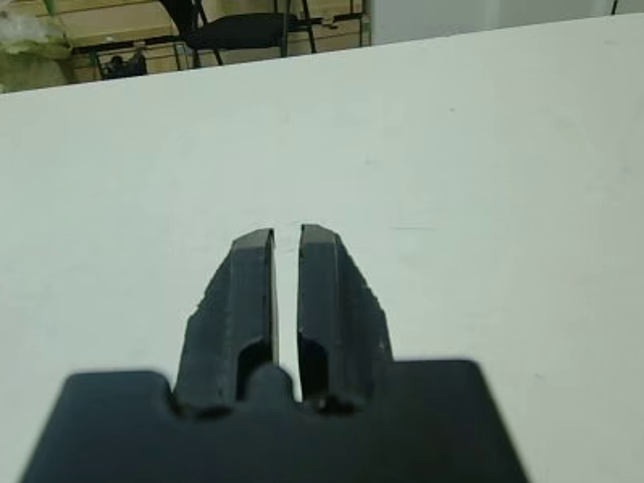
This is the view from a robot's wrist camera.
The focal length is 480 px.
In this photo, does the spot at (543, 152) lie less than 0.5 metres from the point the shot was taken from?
yes
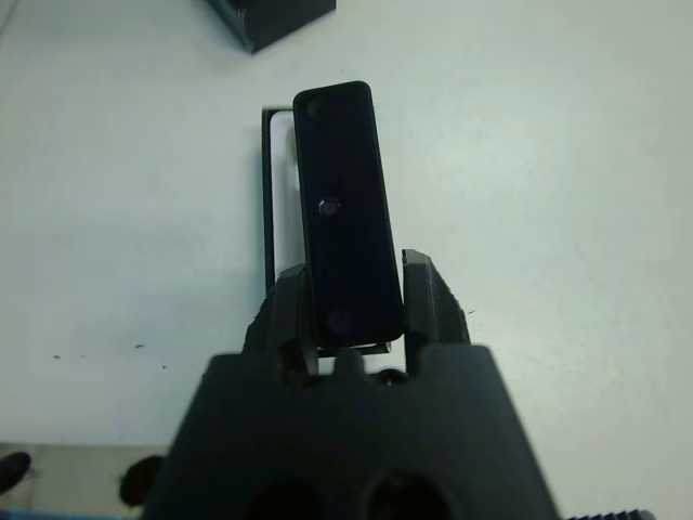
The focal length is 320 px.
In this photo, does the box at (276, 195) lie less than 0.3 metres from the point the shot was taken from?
yes
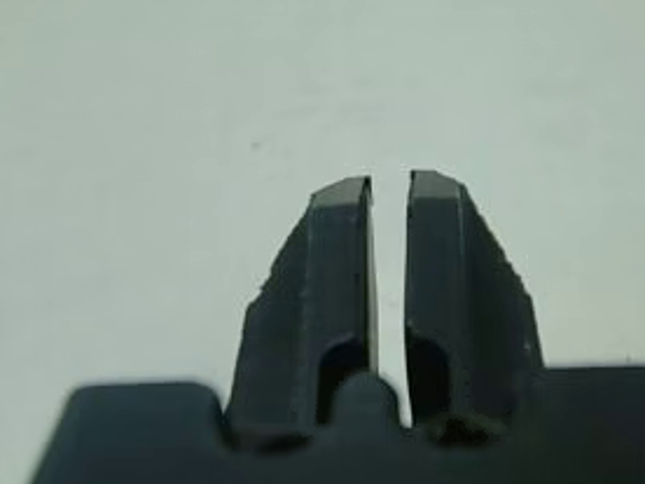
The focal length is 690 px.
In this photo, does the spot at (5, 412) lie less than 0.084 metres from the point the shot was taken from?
no
